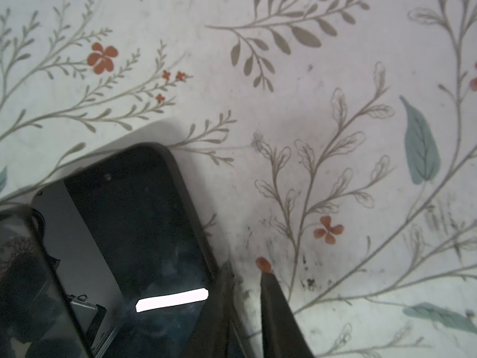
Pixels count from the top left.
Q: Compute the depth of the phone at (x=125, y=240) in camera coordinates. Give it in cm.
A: Roughly 10.1 cm
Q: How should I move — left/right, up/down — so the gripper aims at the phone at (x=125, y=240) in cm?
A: 5.2 cm left and 1.1 cm up
